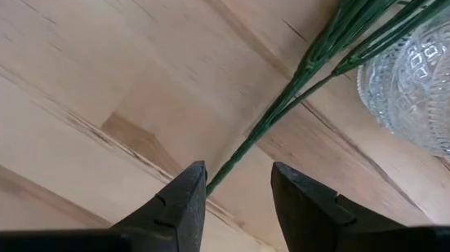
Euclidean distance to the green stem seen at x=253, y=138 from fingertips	0.047m.
